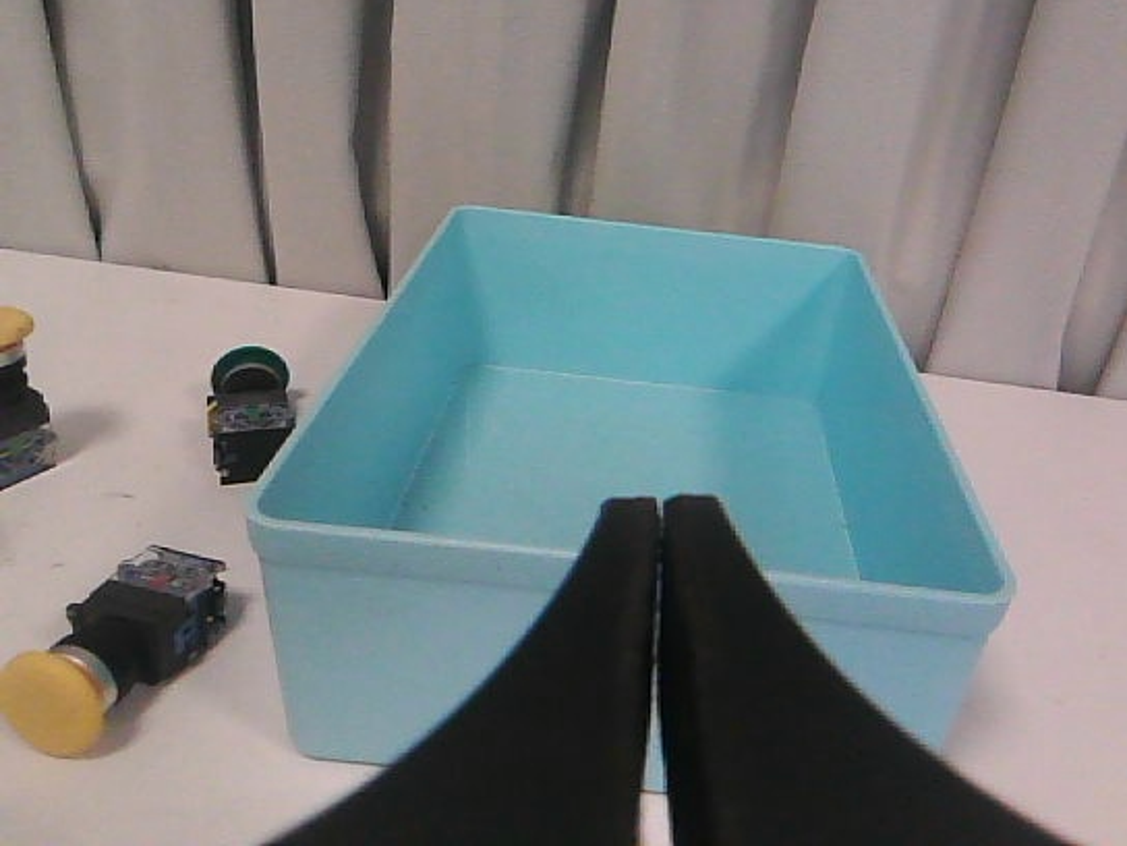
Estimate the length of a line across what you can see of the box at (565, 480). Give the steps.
True size: about 24.2 cm
Endpoints: (260, 490), (958, 469)
Size in the image = sqrt((958 - 260)^2 + (490 - 469)^2) = 698 px
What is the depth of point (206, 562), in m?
0.40
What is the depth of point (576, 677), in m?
0.08
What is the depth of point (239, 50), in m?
0.64
